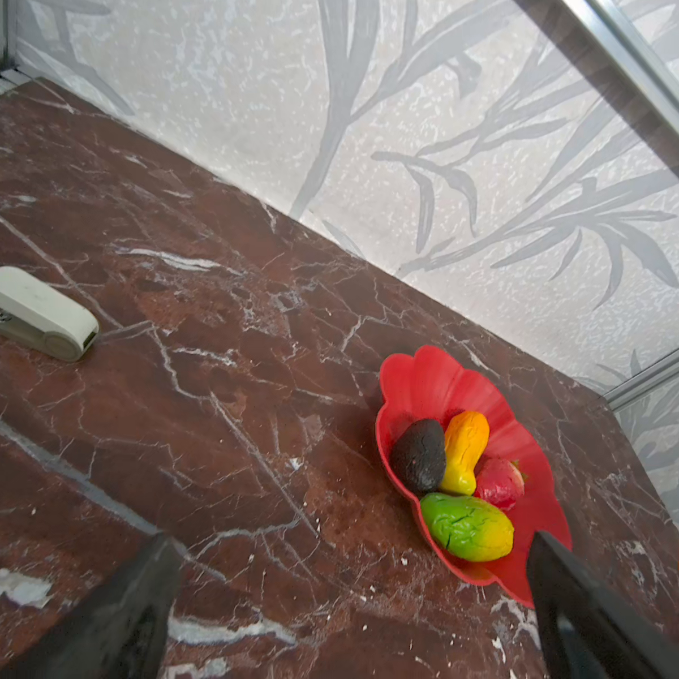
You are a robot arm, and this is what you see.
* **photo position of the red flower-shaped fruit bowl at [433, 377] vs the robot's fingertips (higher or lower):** higher
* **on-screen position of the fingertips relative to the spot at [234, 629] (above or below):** above
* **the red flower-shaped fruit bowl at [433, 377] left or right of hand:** right
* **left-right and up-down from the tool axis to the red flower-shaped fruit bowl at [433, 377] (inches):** right 4.1 and down 6.3
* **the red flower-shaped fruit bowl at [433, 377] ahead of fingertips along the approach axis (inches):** 13.1
